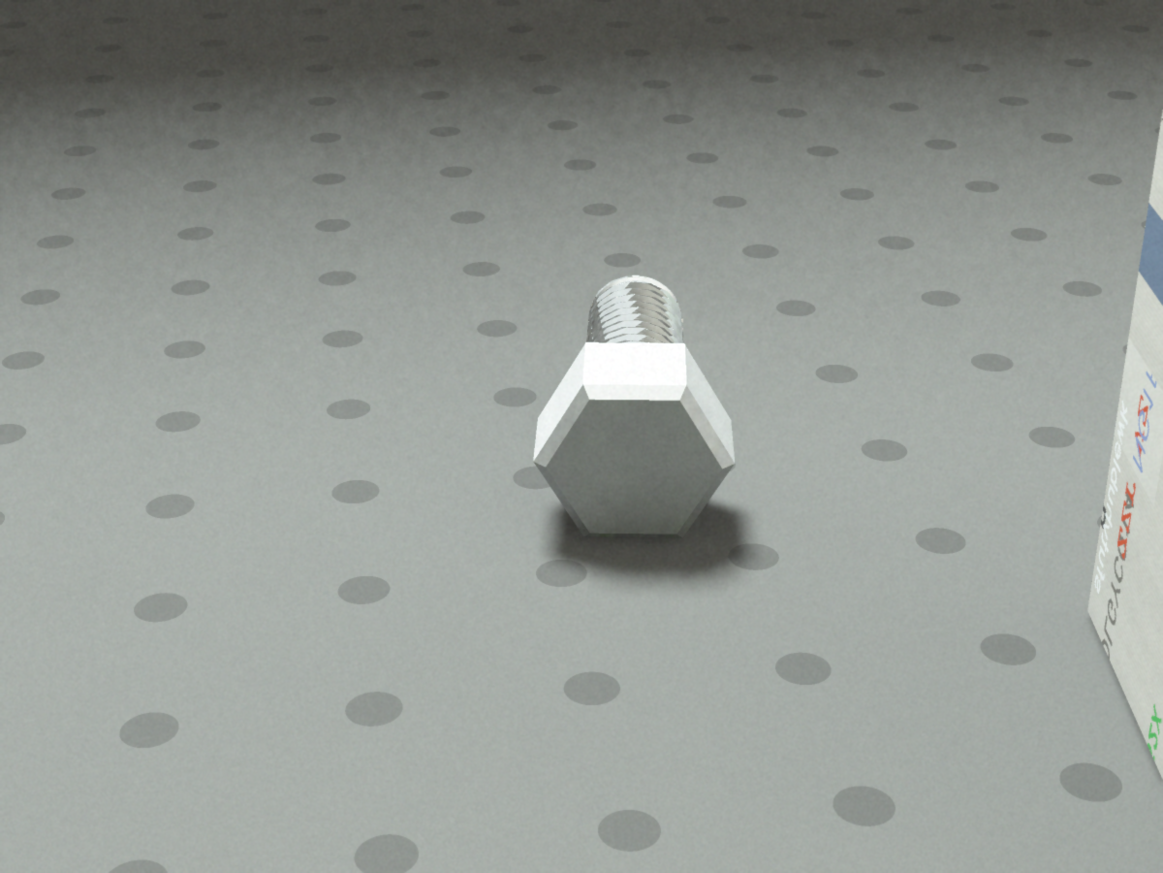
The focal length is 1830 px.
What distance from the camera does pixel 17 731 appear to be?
22.7cm

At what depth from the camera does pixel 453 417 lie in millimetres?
301

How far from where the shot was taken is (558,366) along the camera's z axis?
31.8 centimetres

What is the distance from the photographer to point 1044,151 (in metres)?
0.414

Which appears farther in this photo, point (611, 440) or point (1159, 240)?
point (611, 440)

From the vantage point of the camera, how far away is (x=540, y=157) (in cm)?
41.2

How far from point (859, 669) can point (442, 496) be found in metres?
0.073

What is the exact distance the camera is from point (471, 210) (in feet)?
1.260

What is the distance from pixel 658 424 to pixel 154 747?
0.081 meters

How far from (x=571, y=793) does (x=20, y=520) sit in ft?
0.341

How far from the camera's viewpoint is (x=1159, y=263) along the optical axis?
0.711 feet

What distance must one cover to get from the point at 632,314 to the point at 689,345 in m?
0.039

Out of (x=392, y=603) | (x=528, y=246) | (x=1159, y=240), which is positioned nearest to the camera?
(x=1159, y=240)

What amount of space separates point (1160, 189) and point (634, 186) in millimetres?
190

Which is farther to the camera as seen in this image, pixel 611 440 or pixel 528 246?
pixel 528 246

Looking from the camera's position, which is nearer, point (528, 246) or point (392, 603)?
point (392, 603)

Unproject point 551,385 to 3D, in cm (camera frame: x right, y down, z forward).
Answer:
(-0.5, -0.9, 31.1)

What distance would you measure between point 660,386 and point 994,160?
18.3 centimetres

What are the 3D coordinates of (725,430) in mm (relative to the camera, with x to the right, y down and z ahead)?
(21, -1, 265)

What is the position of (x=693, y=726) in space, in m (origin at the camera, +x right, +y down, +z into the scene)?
(0.014, 0.036, 0.227)

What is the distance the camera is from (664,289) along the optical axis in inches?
11.87

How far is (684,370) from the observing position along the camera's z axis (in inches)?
10.21

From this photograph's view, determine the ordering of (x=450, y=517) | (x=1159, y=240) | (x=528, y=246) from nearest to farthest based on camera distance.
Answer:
(x=1159, y=240)
(x=450, y=517)
(x=528, y=246)
